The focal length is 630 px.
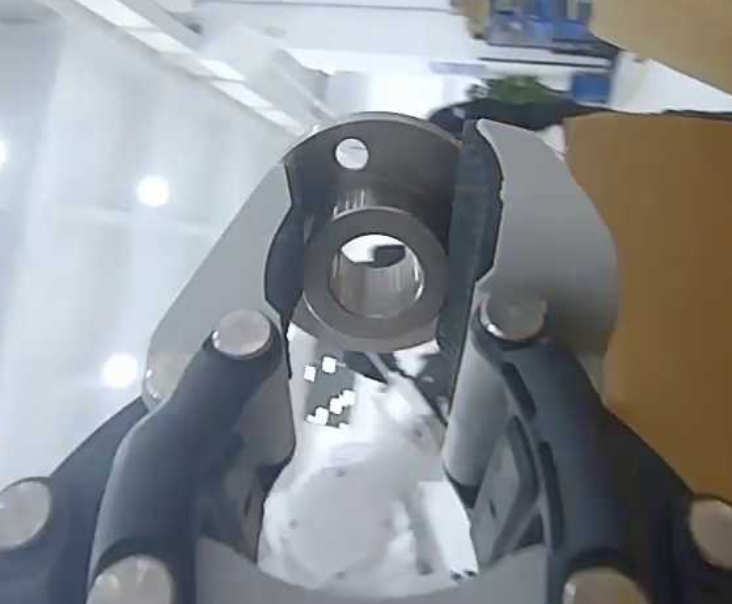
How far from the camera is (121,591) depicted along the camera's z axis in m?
0.07

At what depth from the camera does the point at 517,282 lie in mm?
96

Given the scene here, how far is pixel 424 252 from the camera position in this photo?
122 millimetres

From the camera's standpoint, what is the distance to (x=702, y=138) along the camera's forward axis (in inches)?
11.87

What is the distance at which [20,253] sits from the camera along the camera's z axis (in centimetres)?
429.7

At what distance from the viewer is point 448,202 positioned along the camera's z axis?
124 mm
